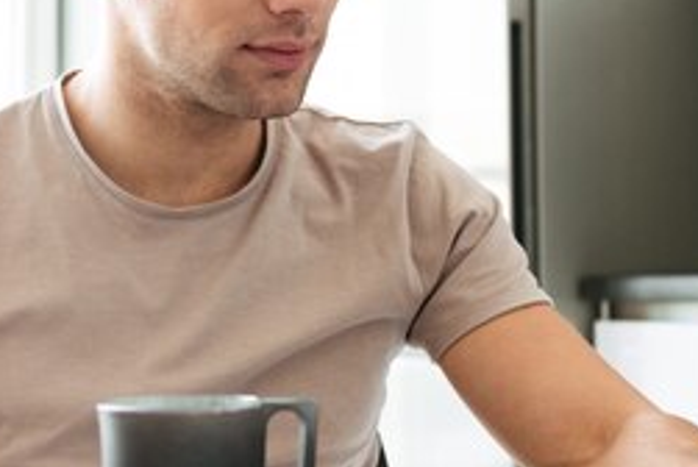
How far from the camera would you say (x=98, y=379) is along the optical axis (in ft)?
4.48

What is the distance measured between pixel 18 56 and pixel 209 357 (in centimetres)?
207

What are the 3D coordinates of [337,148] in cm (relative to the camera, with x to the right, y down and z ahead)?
(-1, -8, 157)

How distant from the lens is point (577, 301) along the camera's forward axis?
271 centimetres

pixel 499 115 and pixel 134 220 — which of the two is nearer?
pixel 134 220

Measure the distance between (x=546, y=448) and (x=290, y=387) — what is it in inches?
9.5

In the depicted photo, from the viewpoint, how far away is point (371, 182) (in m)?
1.54

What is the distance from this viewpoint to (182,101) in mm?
1500

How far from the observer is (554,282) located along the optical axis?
2.68 metres

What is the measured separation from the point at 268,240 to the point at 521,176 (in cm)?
128

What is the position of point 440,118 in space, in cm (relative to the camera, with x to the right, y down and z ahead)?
(16, -20, 280)

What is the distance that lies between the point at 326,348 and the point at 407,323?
9 cm

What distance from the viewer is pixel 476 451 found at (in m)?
2.73

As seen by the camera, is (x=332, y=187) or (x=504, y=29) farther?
(x=504, y=29)

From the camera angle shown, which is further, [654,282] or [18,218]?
[654,282]

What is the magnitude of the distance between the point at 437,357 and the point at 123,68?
412mm

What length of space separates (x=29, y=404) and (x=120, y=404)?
1.89 feet

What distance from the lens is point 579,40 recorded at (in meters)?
2.74

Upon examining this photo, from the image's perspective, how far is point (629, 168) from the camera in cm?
280

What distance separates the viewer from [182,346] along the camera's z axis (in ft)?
4.56

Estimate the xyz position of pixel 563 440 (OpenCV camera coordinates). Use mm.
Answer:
(177, 172, 1337)
